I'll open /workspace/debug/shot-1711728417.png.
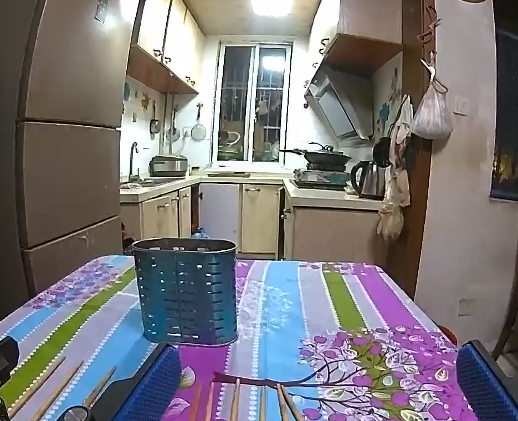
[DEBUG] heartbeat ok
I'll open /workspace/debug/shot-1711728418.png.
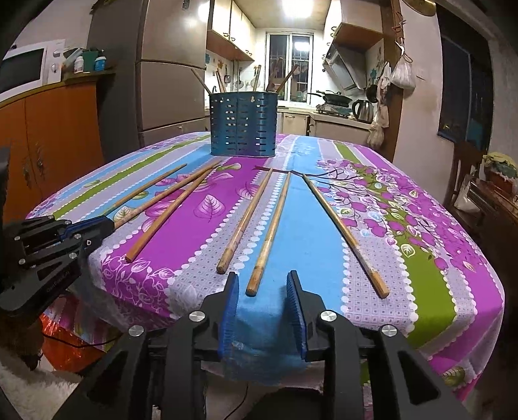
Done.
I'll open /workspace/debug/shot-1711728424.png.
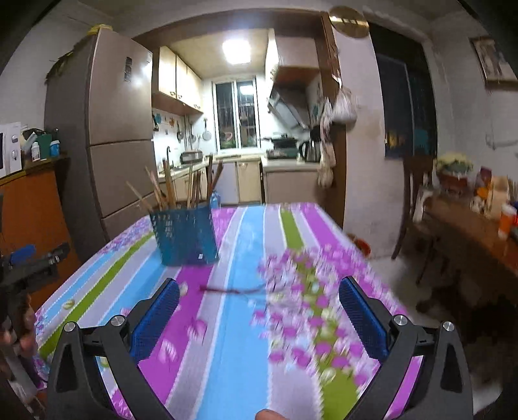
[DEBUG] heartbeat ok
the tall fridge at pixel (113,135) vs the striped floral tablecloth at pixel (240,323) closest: the striped floral tablecloth
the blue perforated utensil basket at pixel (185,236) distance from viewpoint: 1.3 feet
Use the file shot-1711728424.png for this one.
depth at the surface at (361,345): 0.7 feet
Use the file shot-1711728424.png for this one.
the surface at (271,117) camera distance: 10.1 feet
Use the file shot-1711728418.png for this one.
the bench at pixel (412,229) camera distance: 0.6 feet
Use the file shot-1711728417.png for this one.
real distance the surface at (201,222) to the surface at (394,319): 9.1 feet
